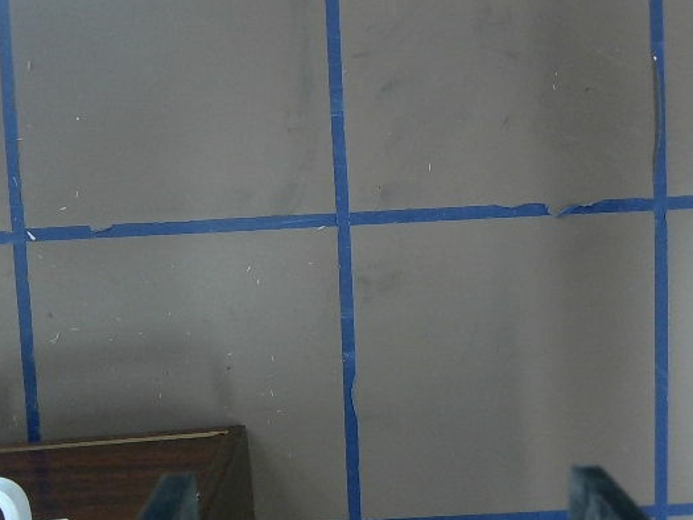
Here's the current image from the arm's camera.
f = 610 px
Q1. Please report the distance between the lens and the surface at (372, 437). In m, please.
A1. 0.476

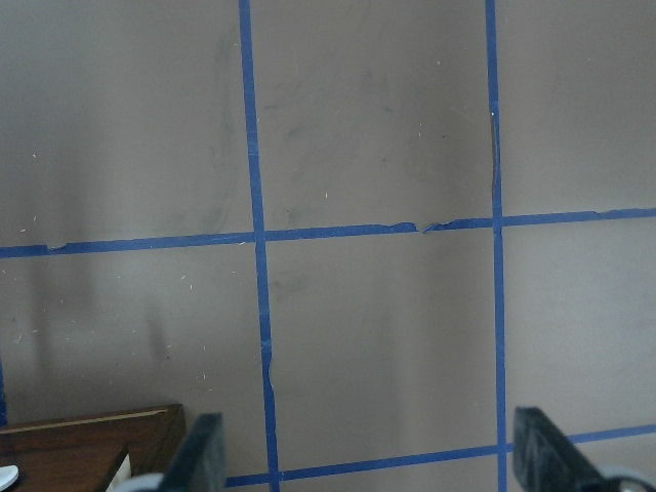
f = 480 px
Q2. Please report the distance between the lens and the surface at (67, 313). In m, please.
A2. 0.437

